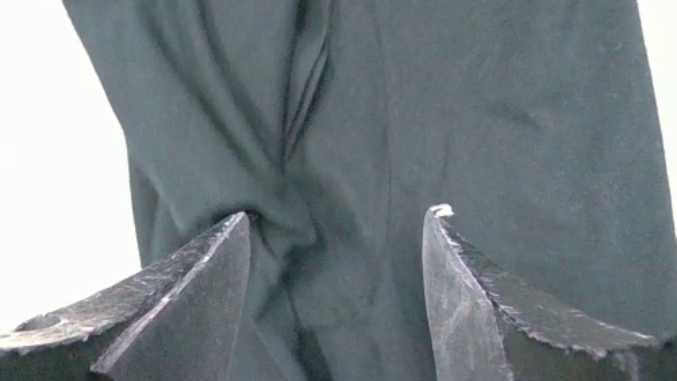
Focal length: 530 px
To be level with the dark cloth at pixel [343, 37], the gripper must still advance 5 in.
